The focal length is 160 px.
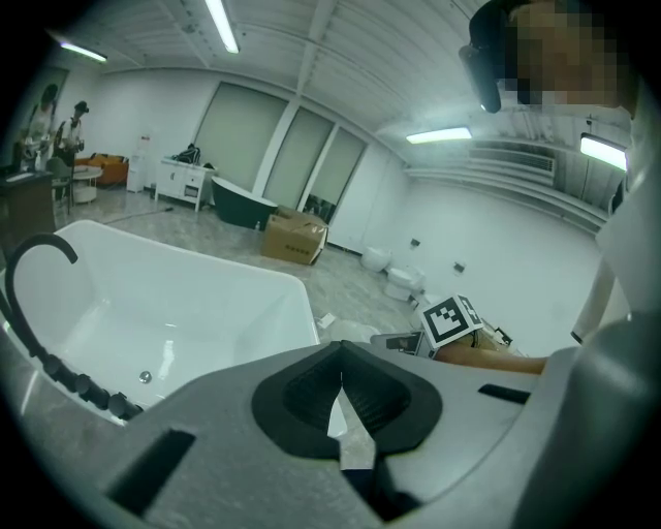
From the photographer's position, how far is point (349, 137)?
9.464 feet

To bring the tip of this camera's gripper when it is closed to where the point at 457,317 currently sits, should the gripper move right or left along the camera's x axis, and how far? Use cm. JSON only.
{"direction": "right", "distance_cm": 16.4}

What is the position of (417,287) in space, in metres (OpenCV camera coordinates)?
(1.525, 0.407, 2.736)

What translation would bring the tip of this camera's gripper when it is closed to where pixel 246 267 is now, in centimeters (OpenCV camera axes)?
(-46.9, -4.8, 62.4)

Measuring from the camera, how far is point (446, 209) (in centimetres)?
265.1

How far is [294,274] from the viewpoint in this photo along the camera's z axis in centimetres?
197.8

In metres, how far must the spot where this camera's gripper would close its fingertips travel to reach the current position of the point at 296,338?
0.604

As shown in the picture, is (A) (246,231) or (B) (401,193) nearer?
(A) (246,231)

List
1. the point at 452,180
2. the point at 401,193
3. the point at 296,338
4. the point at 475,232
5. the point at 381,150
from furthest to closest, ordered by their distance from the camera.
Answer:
the point at 401,193
the point at 381,150
the point at 452,180
the point at 475,232
the point at 296,338

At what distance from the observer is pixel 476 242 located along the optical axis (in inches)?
81.54

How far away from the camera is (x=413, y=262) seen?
3158 millimetres

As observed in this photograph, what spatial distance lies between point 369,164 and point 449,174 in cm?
174.4

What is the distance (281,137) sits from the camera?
8.254 feet

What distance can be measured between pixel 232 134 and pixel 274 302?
353.8 centimetres

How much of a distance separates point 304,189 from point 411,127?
2.414 metres

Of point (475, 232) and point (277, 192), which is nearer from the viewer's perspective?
point (475, 232)

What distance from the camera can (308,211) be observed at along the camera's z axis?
340.7 centimetres

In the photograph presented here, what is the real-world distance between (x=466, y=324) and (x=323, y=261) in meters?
2.630

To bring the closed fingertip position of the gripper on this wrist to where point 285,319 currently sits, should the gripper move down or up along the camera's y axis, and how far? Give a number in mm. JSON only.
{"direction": "down", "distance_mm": 228}

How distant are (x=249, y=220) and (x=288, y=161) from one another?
1516 mm

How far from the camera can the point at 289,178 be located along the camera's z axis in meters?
3.007

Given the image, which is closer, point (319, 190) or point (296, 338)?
point (296, 338)

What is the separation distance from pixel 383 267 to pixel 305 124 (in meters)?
3.585

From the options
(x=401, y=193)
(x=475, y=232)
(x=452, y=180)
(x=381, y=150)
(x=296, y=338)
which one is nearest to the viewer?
(x=296, y=338)

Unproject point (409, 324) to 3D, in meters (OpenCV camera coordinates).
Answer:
(1.076, 0.871, 2.112)

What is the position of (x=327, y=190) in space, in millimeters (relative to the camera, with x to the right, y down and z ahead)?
(-197, -1710, 3326)

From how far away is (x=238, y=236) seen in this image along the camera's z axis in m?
2.172
